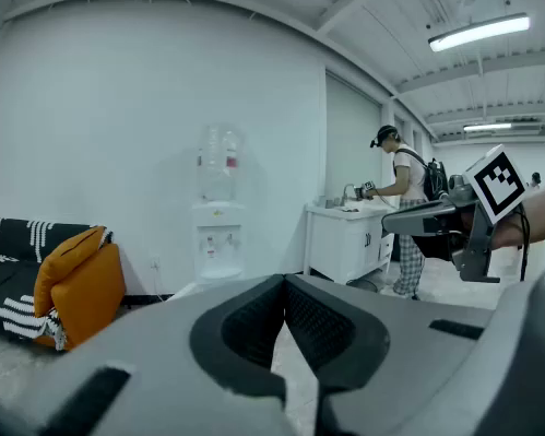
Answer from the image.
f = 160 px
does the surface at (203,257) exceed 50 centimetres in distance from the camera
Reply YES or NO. YES
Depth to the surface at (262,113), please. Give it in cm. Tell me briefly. Relative to the camera, the surface at (262,113) sits at a depth of 124.0 centimetres.
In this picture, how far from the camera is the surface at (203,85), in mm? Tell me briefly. In camera coordinates, the surface at (203,85) has a depth of 1004 millimetres.
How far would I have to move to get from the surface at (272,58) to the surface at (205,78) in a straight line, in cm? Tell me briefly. The real-world distance between the surface at (272,58) and the surface at (205,78) is approximately 70.3 centimetres.
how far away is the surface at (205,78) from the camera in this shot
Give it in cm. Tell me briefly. Looking through the camera, the surface at (205,78) is about 99.4 centimetres away.
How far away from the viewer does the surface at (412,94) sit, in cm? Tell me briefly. Looking through the camera, the surface at (412,94) is about 191.4 centimetres away.
